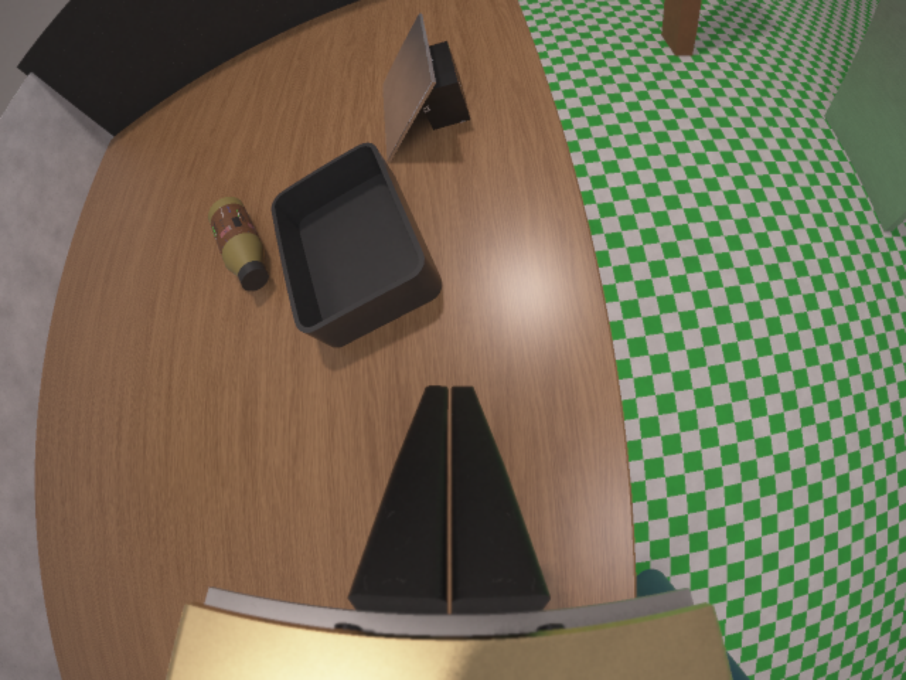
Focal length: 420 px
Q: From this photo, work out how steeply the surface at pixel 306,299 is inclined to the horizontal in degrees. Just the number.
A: 90
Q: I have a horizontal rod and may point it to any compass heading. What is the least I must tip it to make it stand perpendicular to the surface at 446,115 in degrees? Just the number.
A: 0
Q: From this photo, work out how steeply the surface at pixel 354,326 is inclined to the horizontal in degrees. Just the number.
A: 90
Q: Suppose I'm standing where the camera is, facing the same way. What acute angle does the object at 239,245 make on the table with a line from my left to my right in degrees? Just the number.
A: 54
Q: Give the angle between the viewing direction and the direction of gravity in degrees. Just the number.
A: 22
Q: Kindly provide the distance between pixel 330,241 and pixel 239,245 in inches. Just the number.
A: 4
